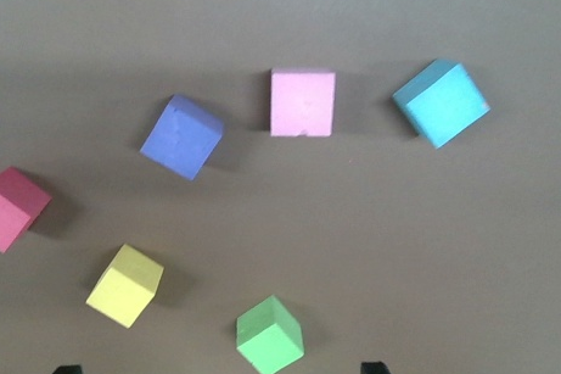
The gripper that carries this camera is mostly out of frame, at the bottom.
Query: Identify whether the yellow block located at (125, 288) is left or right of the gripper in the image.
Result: Left
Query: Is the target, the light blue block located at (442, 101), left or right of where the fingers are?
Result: Right
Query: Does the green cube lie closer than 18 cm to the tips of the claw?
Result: No
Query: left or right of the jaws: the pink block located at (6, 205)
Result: Left
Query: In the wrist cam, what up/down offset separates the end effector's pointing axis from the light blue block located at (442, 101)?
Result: Up 11.8 cm
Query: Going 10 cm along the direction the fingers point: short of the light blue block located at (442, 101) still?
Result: Yes
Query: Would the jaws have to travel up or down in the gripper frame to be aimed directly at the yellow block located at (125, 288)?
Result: Down
